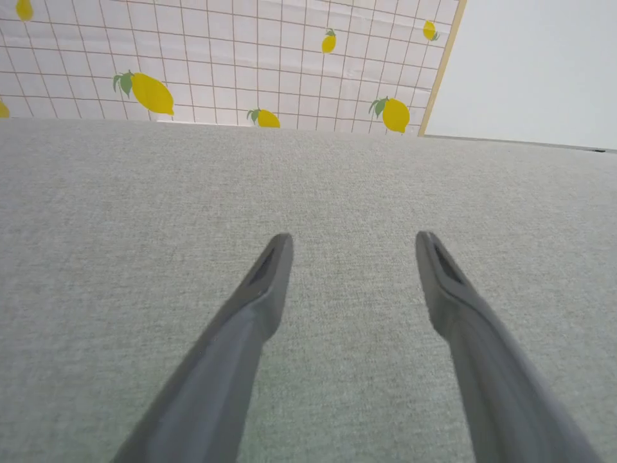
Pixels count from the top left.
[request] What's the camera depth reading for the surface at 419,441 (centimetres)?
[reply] approx. 10.4cm
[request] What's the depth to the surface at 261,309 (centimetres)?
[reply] approx. 8.0cm
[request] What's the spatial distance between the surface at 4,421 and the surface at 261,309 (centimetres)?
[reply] approx. 9.5cm
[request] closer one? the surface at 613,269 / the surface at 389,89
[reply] the surface at 613,269
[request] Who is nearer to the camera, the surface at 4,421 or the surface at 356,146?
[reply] the surface at 4,421
